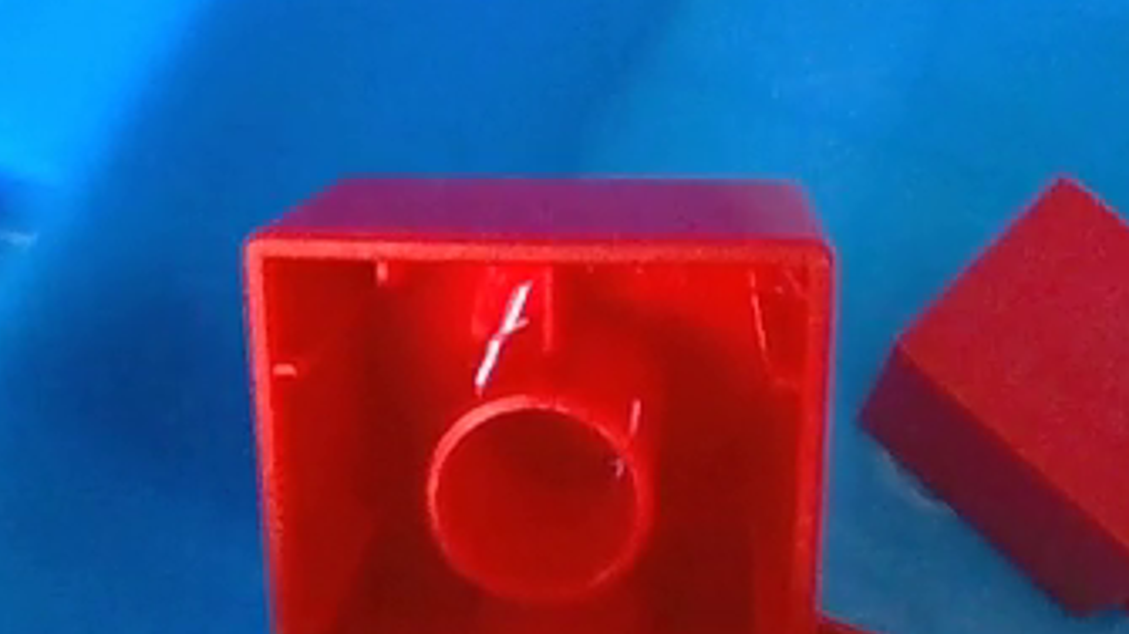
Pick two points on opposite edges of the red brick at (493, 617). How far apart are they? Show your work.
True size ≈ 3.0 cm
Endpoints: (274, 617), (813, 617)
Size in the image = 813 − 274 = 539 px
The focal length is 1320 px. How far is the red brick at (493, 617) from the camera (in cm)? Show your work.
Depth = focal length × true size / size in the image = 1320 × 3.0 / 539 = 7.3 cm
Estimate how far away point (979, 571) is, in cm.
17.3
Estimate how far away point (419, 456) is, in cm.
7.9
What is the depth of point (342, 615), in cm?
7.7
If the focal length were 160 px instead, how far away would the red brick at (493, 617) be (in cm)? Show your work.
Depth = focal length × true size / size in the image = 160 × 3.0 / 539 = 0.9 cm
